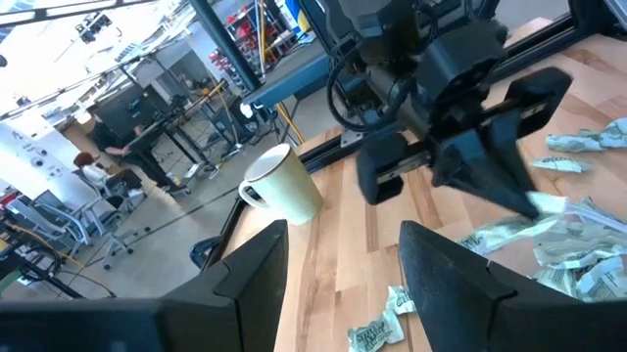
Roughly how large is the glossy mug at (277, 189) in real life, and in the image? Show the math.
Actual span ≈ 13.7 cm
Endpoints: (257, 157), (299, 224)
Span in pixels = √((299 − 257)² + (224 − 157)²) = 79 px
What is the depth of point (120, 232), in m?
4.059
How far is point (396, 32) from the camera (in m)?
0.259
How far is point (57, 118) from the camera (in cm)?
386.0
